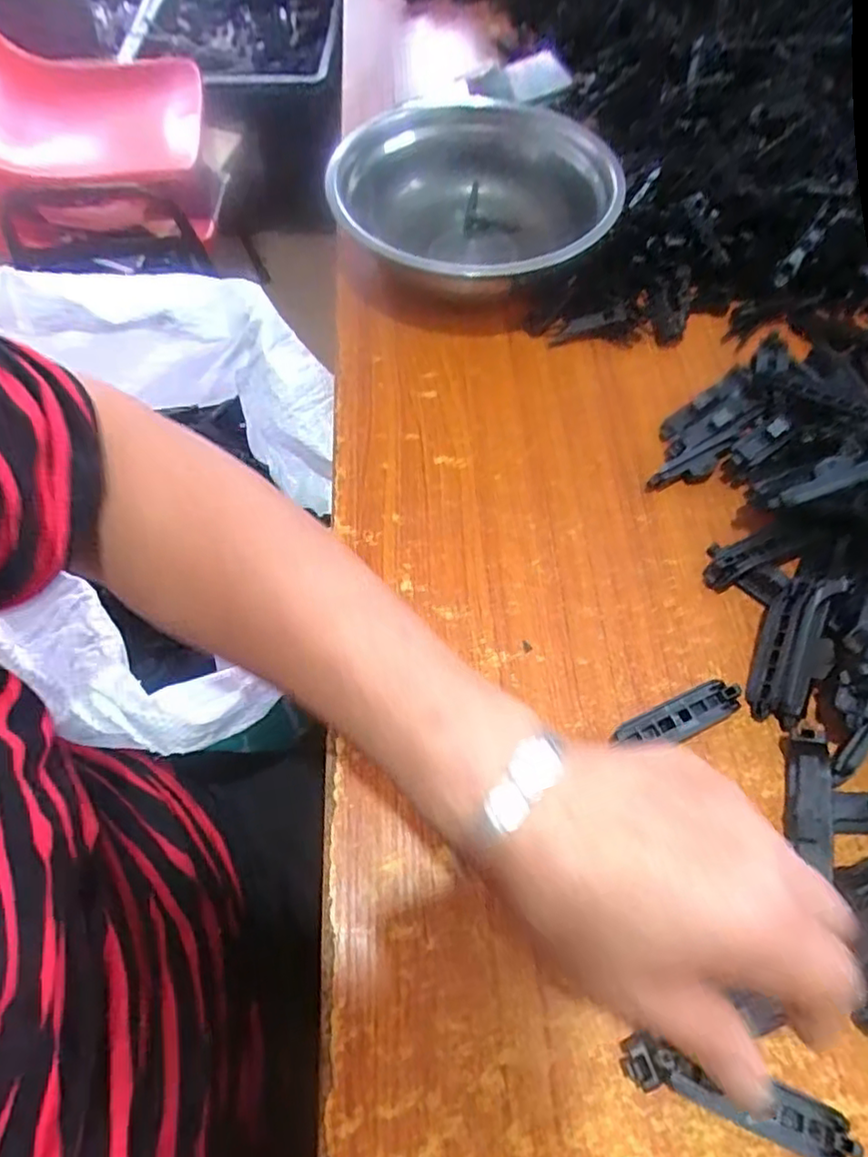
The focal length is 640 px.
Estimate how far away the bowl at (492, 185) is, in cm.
49.2
